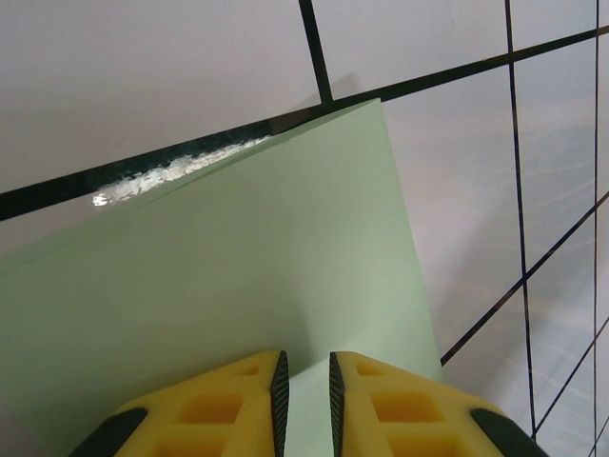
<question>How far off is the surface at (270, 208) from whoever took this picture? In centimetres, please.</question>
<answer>8.5 centimeters</answer>
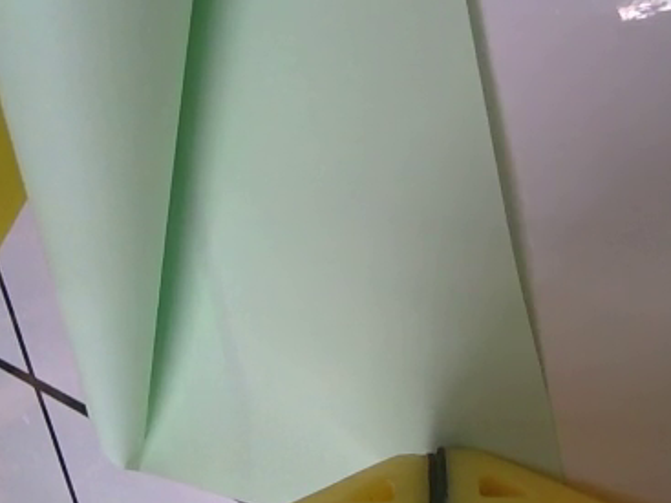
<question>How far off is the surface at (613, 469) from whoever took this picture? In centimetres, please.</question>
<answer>7.4 centimeters</answer>
